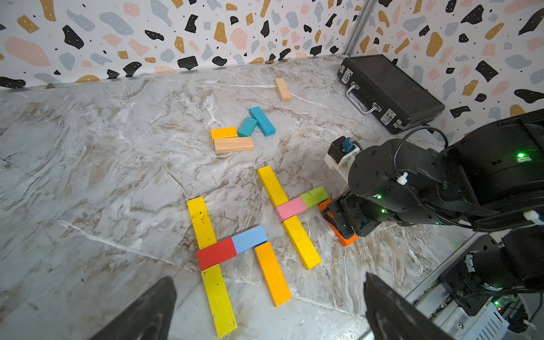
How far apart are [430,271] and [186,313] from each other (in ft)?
1.507

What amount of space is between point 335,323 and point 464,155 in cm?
28.4

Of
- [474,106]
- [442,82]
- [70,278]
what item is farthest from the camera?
[442,82]

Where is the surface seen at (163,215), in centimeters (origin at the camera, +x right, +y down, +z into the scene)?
(-19.1, 6.6, 34.7)

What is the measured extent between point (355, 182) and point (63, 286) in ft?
1.403

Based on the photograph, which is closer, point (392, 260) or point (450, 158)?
point (450, 158)

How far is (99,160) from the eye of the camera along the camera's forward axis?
379 millimetres

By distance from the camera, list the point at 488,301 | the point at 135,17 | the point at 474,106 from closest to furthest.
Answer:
the point at 488,301
the point at 135,17
the point at 474,106

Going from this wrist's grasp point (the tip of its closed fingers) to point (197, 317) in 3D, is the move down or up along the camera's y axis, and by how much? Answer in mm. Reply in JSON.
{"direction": "down", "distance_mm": 144}

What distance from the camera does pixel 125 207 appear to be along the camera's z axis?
34.2 cm

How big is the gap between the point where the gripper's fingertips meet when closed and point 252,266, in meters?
0.254

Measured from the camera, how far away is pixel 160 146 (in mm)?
419

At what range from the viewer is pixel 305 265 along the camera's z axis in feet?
1.103

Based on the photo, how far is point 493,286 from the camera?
364 millimetres

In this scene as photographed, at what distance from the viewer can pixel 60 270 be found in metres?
0.282

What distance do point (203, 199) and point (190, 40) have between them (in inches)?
17.66

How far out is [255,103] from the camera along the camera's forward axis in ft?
1.795

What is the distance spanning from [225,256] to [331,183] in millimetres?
278

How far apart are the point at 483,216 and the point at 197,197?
0.393m

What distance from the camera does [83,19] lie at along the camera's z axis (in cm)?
41.8

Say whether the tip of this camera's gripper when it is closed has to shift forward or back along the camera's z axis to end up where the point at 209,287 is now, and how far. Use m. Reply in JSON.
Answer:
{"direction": "forward", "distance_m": 0.196}

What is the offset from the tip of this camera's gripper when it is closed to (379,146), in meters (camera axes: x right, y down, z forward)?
(0.122, -0.081, 0.114)

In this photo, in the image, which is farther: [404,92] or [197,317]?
[404,92]

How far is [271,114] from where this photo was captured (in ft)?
1.754

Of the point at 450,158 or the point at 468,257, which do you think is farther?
the point at 468,257

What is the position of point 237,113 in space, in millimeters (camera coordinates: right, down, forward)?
(-84, -159, 513)

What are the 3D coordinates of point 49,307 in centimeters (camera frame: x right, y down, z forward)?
(-30.1, 16.7, 26.0)
